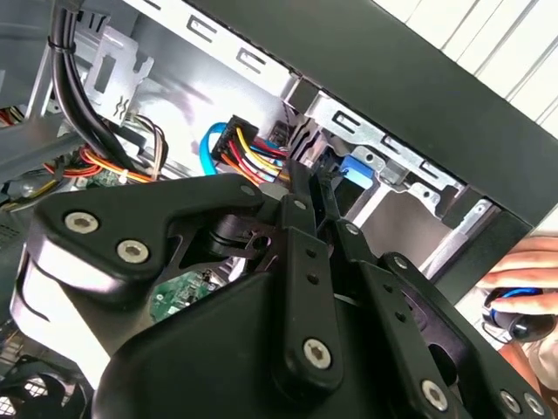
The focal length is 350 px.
Depth reading at the spot at pixel (486, 263)?
(1) 17.0 centimeters
(2) 10.1 centimeters
Answer: 1
Depth reading at the spot at pixel (168, 108)?
(1) 16.0 centimeters
(2) 31.1 centimeters
(3) 4.3 centimeters
(4) 8.3 centimeters
Answer: 2
Depth reading at the spot at pixel (92, 280)?
(1) 2.5 centimeters
(2) 6.5 centimeters
(3) 10.6 centimeters
(4) 4.0 centimeters
Answer: 2
Depth reading at the spot at pixel (72, 283)?
(1) 3.7 centimeters
(2) 6.6 centimeters
Answer: 2
Depth reading at the spot at pixel (93, 30)?
(1) 27.1 centimeters
(2) 127.9 centimeters
(3) 58.9 centimeters
(4) 277.8 centimeters
Answer: 1
Depth reading at the spot at pixel (188, 116)?
(1) 65.4 centimeters
(2) 31.4 centimeters
(3) 7.2 centimeters
(4) 15.1 centimeters
Answer: 2
